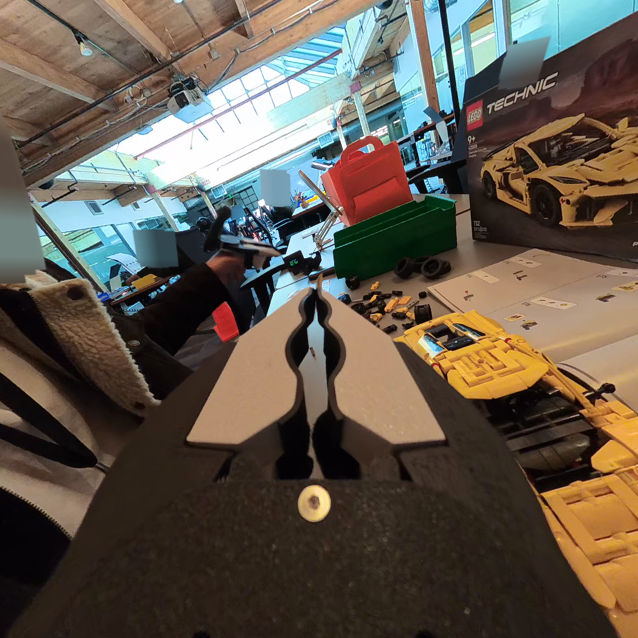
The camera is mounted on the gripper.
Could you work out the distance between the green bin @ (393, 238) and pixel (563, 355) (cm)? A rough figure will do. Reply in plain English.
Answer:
About 41 cm, straight-line.
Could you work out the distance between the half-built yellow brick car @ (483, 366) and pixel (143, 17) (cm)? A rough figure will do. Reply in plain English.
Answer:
About 502 cm, straight-line.
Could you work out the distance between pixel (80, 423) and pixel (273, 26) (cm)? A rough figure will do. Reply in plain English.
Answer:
About 548 cm, straight-line.
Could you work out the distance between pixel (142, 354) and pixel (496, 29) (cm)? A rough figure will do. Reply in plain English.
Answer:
About 681 cm, straight-line.
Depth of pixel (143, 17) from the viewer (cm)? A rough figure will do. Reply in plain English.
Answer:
308 cm.
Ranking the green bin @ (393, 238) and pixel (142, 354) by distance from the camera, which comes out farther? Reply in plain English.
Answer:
That's the green bin @ (393, 238).
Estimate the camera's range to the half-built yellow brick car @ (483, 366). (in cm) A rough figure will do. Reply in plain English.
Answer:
Approximately 22 cm.
